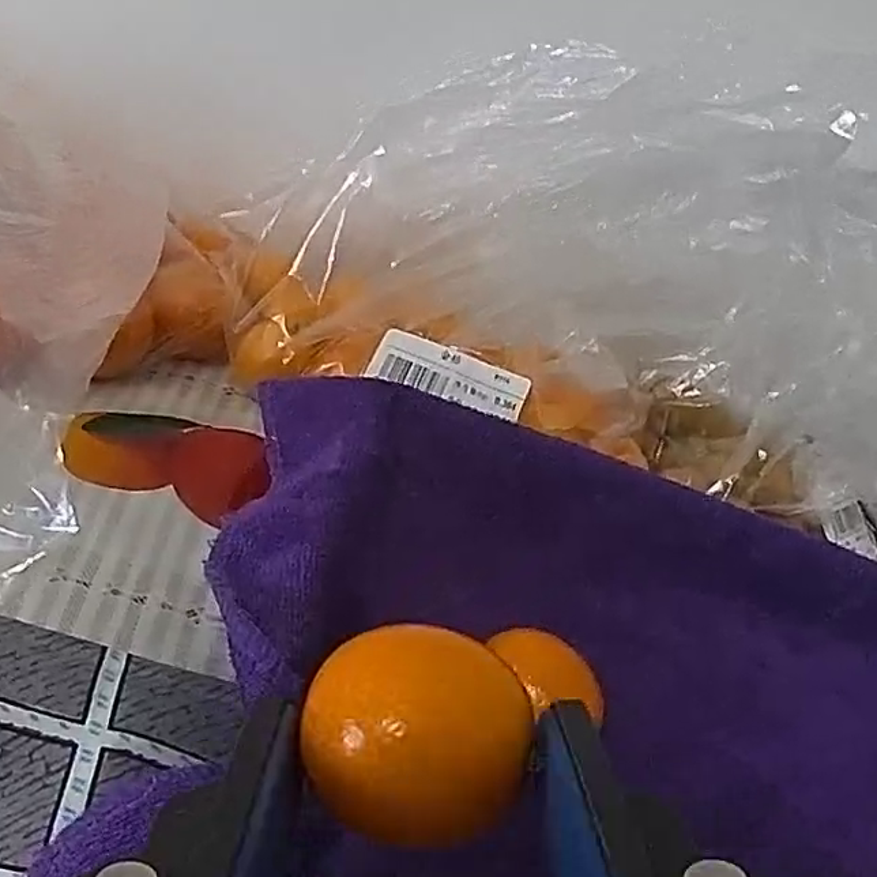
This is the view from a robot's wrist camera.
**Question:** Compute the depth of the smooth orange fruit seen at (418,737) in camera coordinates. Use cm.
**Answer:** Approximately 10.2cm.

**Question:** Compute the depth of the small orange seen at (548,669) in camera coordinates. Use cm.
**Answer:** Approximately 19.5cm.

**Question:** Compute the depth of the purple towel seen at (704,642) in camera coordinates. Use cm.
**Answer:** Approximately 26.5cm.

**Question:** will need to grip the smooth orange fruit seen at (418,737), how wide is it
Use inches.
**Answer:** About 1.2in, judging by the image.

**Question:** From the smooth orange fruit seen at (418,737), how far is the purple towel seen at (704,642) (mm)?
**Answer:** approx 190mm

